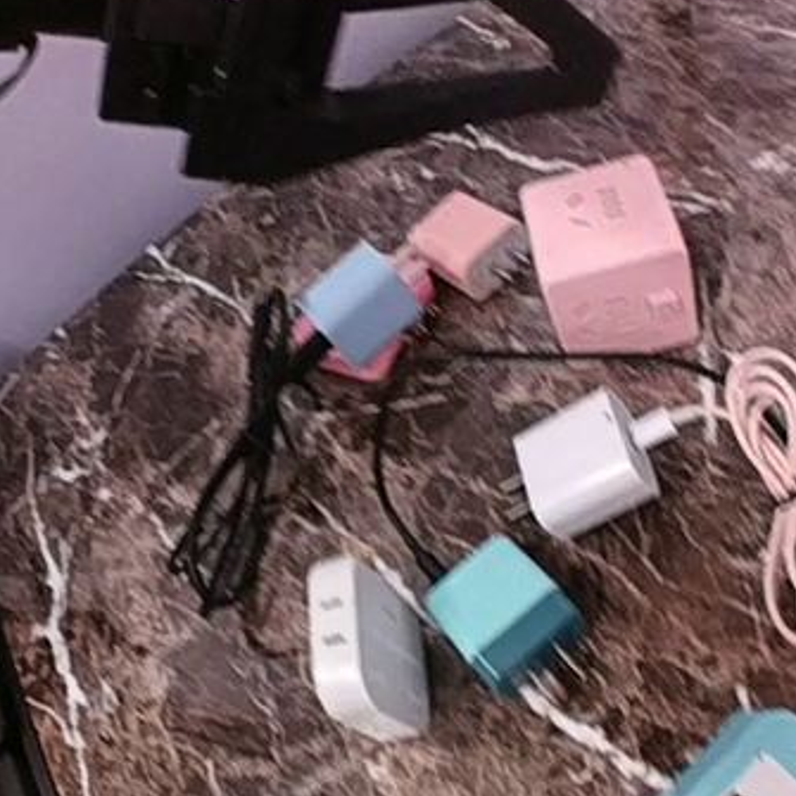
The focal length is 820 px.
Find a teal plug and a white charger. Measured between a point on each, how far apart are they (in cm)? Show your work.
Teal plug: at (504, 609), depth ≈ 27.7 cm
White charger: at (583, 462), depth ≈ 28.8 cm
Gap across the image ≈ 6.0 cm
Depth gap = 28.8 − 27.7 = 1.1 cm
Total distance = √(gap across the image² + depth gap²) = √(6.0² + 1.1²) = 6.1 cm
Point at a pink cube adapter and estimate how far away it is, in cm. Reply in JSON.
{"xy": [611, 253], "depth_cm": 29.4}
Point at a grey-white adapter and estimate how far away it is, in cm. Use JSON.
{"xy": [367, 642], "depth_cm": 25.8}
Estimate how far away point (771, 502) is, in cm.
28.1
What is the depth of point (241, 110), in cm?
13.0
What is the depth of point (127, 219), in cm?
55.7
